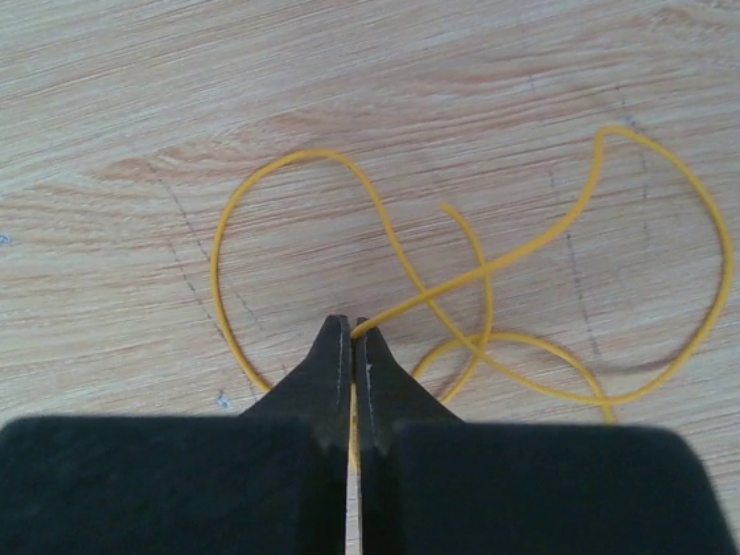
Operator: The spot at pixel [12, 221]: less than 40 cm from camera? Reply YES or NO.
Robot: YES
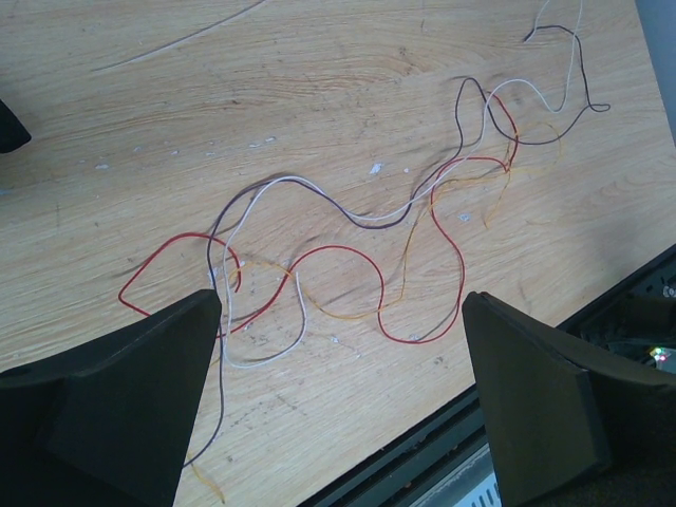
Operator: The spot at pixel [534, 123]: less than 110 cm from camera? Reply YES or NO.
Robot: YES
